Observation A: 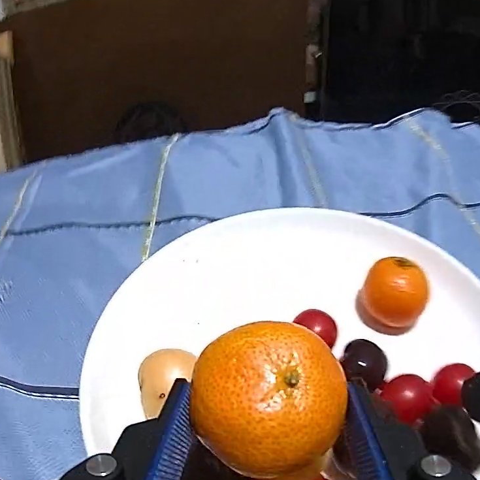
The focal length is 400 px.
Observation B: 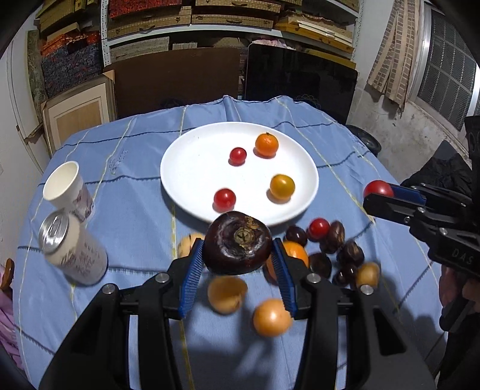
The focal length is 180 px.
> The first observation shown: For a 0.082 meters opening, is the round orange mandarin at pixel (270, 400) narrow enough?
yes
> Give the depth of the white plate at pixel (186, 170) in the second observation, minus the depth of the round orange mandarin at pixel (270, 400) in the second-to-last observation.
0.203 meters
